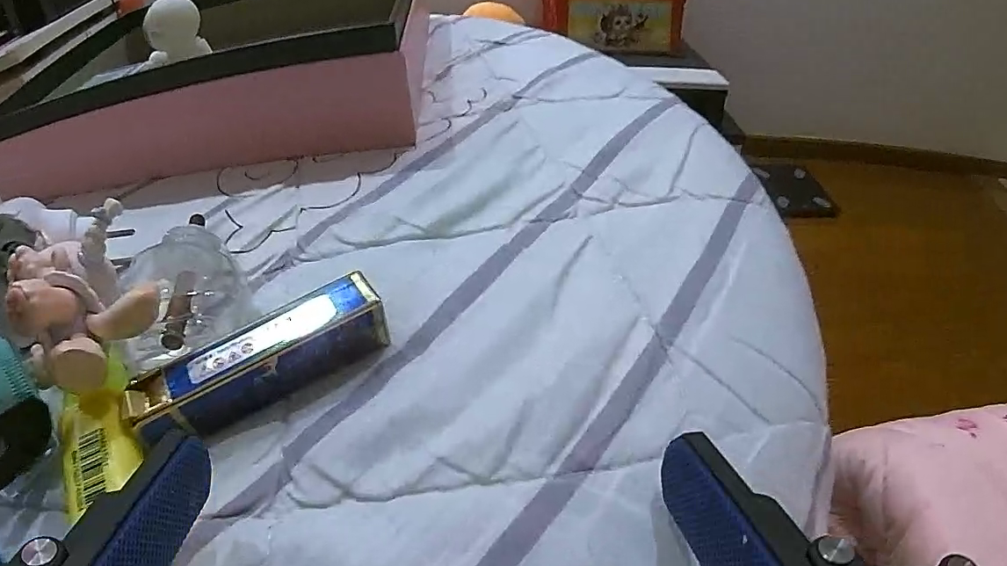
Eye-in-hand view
Work out how far the blue-and-gold box at (x=211, y=388) is from the camera's viewpoint.
Options: 33 cm | 13 cm | 51 cm | 21 cm
Answer: 13 cm
Please work out how wide the blue-and-gold box at (x=211, y=388) is.
Options: 2 cm | 9 cm | 4 cm
Answer: 2 cm
